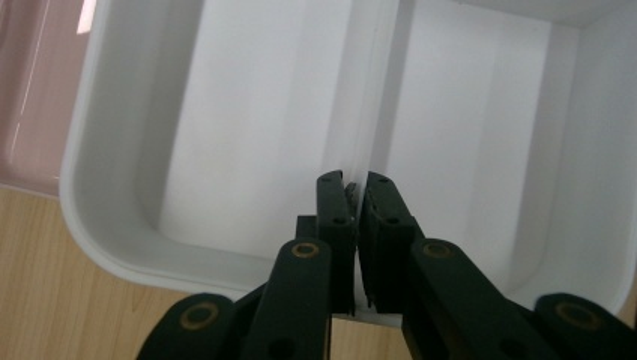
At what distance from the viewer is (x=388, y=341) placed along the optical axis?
0.905ft

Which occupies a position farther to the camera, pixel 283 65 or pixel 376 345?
pixel 376 345

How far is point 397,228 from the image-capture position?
7.8 cm

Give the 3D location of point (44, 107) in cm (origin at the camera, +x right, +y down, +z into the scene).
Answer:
(-20.3, -5.4, 23.9)

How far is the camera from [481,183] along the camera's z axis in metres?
0.196

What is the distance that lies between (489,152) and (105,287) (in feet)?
1.136

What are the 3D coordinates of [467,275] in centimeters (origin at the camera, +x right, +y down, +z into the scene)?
(2.9, 1.9, 6.4)

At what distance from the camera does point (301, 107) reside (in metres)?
0.200

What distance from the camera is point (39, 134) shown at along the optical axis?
0.237 m

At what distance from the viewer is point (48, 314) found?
0.312m

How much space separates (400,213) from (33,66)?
0.973ft

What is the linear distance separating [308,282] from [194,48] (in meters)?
0.186

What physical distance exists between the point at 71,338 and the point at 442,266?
380 millimetres

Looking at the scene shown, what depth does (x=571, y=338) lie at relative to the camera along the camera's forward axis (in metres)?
0.053

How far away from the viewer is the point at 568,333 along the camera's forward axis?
5.4cm

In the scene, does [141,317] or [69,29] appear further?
[141,317]

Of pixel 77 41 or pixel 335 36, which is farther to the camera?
pixel 77 41
